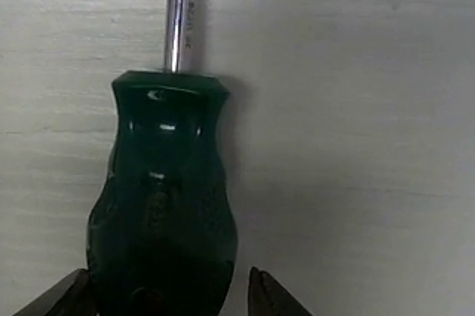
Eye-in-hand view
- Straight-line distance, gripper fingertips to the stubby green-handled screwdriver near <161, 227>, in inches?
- Around 1.3 in, I'd say.
